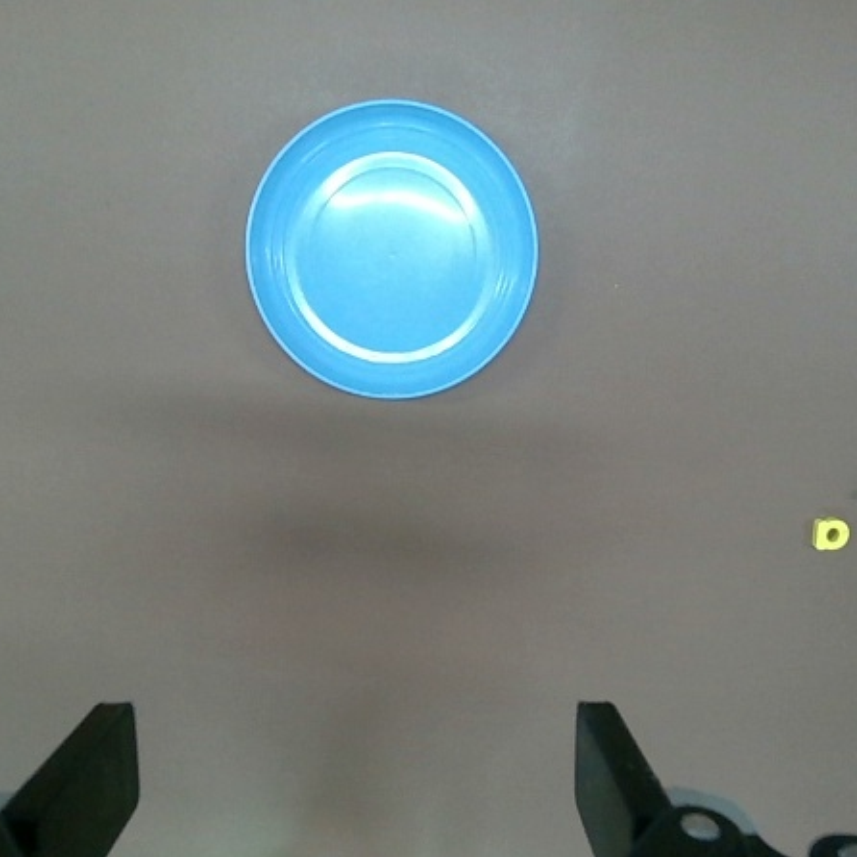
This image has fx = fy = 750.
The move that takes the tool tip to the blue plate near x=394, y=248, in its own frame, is 0.1 inches right, 6.4 inches up and 14.7 inches forward.
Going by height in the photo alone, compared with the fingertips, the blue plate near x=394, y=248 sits higher.
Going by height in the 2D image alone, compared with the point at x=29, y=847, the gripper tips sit higher.
